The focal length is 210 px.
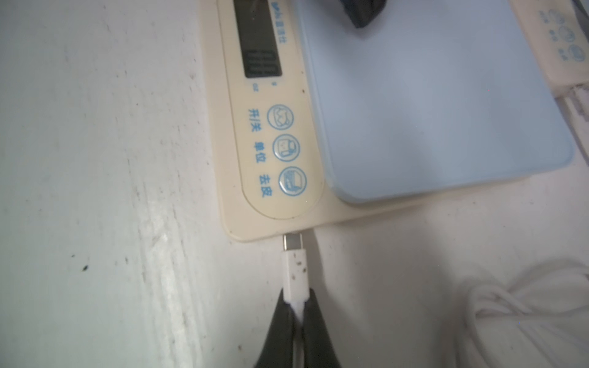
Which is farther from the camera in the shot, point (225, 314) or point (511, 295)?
point (511, 295)

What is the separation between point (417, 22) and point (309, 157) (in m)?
0.100

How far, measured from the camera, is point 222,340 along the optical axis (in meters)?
0.087

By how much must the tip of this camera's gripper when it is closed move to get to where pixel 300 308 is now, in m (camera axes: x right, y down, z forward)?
(0.001, -0.006, -0.017)

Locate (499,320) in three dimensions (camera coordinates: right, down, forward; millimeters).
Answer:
(105, 67, 107)

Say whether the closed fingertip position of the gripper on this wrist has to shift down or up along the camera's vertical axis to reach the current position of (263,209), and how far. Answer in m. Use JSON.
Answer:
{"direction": "up", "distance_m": 0.040}

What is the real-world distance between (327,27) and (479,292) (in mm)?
150

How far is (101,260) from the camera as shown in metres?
0.086

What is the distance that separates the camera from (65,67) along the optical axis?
0.324 feet

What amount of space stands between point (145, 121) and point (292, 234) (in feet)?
0.285

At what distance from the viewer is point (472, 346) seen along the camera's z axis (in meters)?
0.100

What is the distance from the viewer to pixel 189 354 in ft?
0.276

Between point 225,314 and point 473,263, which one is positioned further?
point 473,263

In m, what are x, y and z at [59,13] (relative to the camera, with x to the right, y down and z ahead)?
(-0.119, -0.079, 0.104)

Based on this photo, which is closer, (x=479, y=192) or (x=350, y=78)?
(x=350, y=78)

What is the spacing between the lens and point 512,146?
0.112 m

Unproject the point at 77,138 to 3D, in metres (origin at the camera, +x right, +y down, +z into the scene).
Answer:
(-0.100, -0.019, 0.094)

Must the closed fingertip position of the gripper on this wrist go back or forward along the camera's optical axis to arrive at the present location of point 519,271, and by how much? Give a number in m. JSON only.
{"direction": "forward", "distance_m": 0.020}

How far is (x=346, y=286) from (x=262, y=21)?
132 millimetres

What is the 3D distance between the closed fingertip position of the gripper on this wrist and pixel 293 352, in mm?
26

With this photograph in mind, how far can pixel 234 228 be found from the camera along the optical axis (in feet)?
0.289

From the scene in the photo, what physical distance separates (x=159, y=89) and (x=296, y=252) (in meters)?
0.100

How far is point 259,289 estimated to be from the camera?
9.3 cm

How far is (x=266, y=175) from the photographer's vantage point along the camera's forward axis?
92 millimetres

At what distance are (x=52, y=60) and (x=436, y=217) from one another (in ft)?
0.681
